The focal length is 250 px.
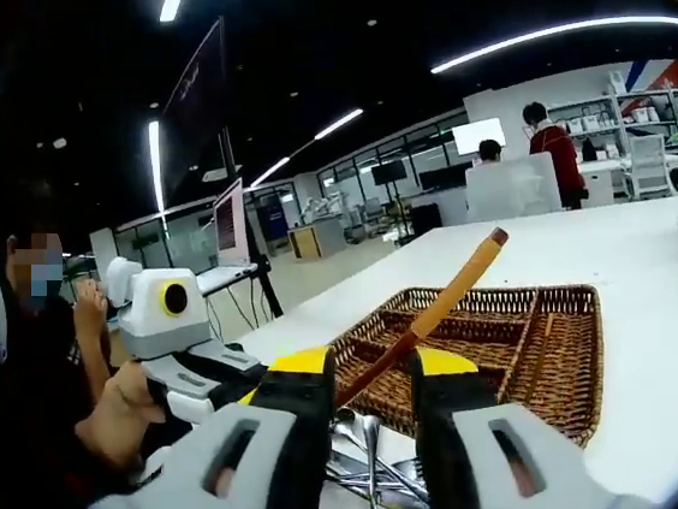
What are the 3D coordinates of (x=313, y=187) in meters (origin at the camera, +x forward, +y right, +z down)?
(5.863, -0.623, -1.576)

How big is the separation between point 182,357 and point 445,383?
0.181 meters

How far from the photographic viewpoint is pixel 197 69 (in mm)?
563

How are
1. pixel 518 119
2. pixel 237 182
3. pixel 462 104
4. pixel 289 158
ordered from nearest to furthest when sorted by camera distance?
1. pixel 237 182
2. pixel 518 119
3. pixel 462 104
4. pixel 289 158

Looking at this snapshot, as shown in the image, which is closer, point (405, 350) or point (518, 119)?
point (405, 350)

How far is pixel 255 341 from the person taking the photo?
0.572 meters

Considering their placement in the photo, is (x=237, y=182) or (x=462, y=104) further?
(x=462, y=104)

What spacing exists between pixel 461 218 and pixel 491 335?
3.936 metres

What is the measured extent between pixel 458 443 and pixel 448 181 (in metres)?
4.761

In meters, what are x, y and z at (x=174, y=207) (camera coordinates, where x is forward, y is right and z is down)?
(5.123, -3.950, -1.050)

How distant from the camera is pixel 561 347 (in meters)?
0.209

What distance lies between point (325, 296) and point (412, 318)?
39.8 centimetres

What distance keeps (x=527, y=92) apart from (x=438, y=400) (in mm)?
5415

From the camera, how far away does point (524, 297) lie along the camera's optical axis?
0.302 metres

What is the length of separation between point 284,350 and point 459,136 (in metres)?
3.120

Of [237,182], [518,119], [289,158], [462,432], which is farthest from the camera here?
[289,158]

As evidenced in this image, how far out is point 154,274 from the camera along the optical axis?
149 mm

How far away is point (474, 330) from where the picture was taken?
0.998 ft

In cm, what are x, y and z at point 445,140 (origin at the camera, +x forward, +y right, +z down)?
(469.7, 221.6, -242.8)

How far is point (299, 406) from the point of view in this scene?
0.229ft

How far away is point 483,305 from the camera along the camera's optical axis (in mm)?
361

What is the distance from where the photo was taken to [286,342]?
52.3cm

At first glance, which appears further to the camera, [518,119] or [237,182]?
[518,119]
